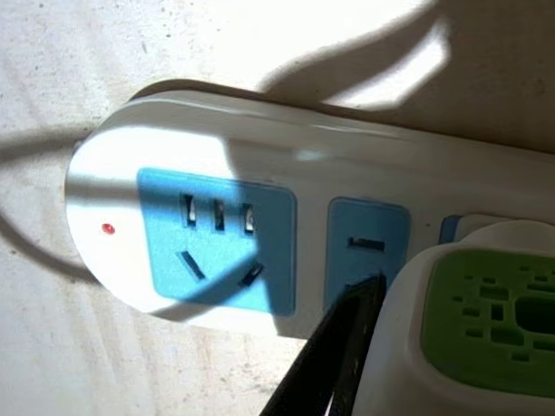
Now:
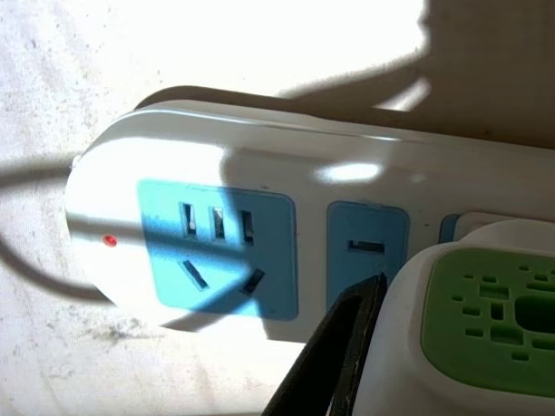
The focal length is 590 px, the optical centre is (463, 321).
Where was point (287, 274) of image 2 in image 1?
moved
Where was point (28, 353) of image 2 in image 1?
[197, 401]
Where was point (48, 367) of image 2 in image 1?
[212, 415]
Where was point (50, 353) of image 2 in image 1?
[217, 404]
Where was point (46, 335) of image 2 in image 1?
[217, 388]
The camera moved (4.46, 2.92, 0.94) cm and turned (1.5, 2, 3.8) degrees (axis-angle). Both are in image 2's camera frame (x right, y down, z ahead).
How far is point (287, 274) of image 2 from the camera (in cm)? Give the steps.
In image 1: it moved, so can't triangulate
Estimated depth ≈ 13.5 cm
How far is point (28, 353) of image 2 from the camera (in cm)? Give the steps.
In image 1: (197, 401)
Lens distortion: too large to triangulate
Estimated depth ≈ 18.8 cm
